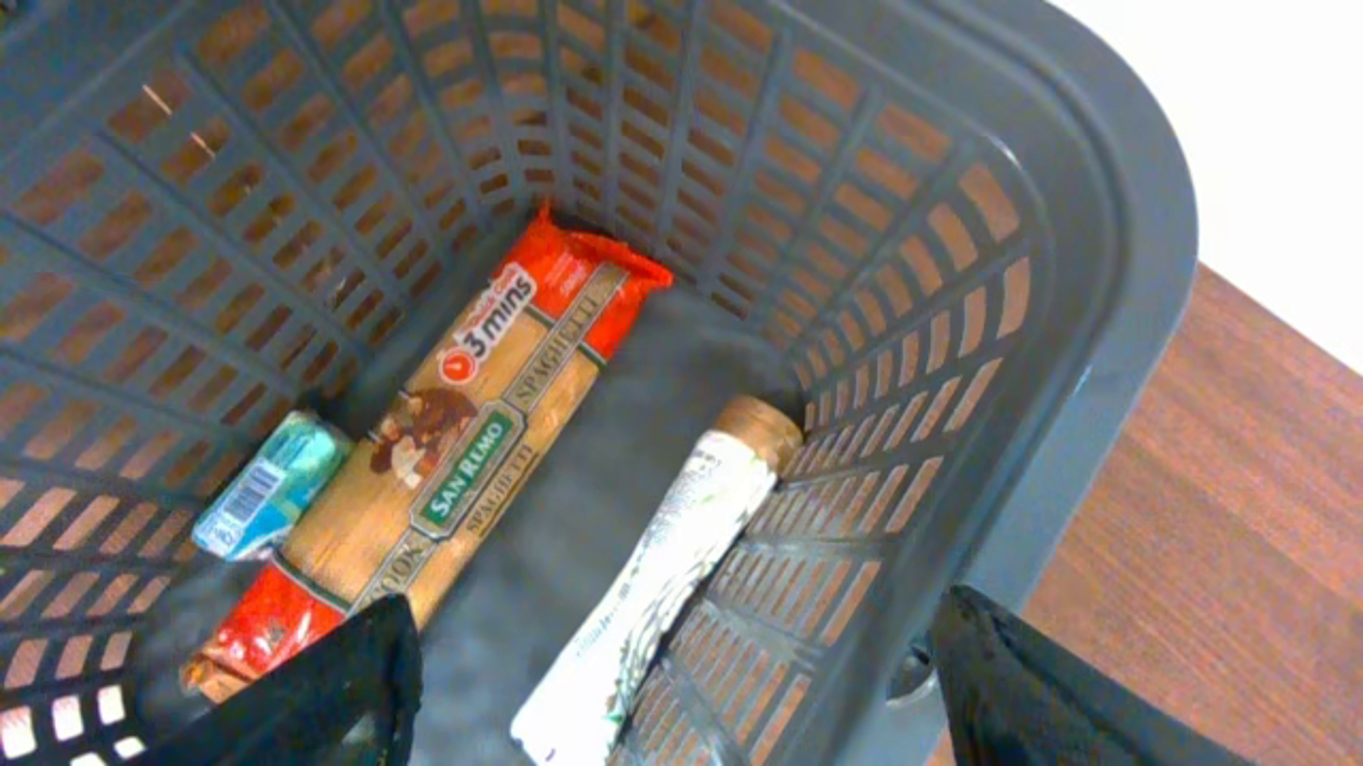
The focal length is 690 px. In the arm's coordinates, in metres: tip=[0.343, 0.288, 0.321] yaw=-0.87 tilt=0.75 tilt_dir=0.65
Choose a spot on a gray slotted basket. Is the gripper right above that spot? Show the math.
Gray slotted basket: at (891, 169)
Spot straight below the gripper: (652, 601)
Gap right in the picture ≈ 0.078 m
Gap up in the picture ≈ 0.148 m
Picture right, in the arm's axes = (cos(yaw), sin(yaw)) = (cos(-0.87), sin(-0.87)) = (0.645, -0.764)
Picture up, in the arm's axes = (-sin(yaw), cos(yaw)) = (0.764, 0.645)
Move = gap right × picture right + gap up × picture up = 0.078 × (0.645, -0.764) + 0.148 × (0.764, 0.645) = (0.163, 0.036) m
New position = tip + move = (0.343, 0.288) + (0.163, 0.036) = (0.506, 0.324) m
Length of the move = √(0.163² + 0.036²) = 0.167 m
Lined up (within 0.02 m)? 0.167 ≥ 0.02, so no
